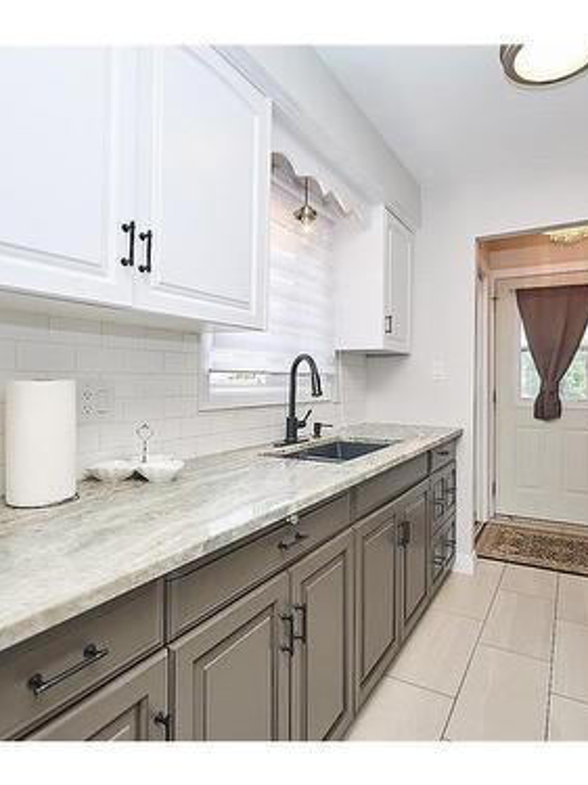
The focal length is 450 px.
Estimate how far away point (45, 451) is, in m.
1.048
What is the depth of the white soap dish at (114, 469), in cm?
131.4
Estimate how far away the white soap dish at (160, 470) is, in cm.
131.4
